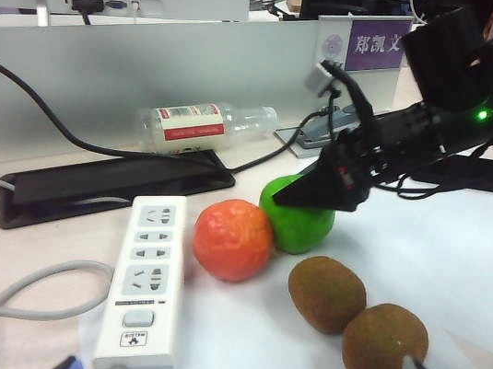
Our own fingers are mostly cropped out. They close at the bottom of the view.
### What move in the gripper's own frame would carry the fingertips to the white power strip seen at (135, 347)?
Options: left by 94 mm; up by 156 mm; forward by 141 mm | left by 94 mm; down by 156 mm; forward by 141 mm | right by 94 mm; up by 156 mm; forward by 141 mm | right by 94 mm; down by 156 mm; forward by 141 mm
left by 94 mm; down by 156 mm; forward by 141 mm

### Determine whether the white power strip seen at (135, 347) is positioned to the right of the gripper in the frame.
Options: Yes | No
No

